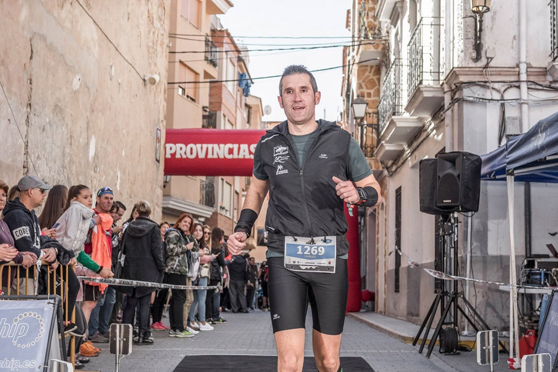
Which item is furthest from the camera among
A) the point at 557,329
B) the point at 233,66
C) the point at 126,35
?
the point at 233,66

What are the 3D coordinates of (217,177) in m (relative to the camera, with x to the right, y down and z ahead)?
(-3.16, -0.43, 47.12)

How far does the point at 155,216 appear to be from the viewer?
25173 millimetres

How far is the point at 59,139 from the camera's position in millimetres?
15849

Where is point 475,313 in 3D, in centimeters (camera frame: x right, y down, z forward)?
(246, 160, 1128)

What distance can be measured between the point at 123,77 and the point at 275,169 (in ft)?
55.8

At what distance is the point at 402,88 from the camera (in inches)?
776

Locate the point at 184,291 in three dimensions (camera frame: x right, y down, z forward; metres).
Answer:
(-1.51, 1.69, 14.62)

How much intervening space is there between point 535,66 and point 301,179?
9.87 metres

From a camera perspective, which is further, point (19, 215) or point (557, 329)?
point (19, 215)

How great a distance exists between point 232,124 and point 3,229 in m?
43.6

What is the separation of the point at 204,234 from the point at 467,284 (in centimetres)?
800

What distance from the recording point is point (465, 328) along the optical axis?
523 inches

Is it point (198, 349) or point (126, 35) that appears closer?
point (198, 349)

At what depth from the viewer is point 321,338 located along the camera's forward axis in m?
4.67

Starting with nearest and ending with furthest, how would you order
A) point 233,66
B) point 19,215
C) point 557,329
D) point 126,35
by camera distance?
point 557,329 < point 19,215 < point 126,35 < point 233,66

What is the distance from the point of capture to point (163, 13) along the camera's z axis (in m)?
26.3

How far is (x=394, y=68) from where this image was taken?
67.3ft

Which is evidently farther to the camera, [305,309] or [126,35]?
[126,35]

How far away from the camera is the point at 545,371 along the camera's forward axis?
6.42 metres

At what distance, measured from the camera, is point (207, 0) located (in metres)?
42.9

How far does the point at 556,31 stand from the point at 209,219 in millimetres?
31607

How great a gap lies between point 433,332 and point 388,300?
7379 millimetres
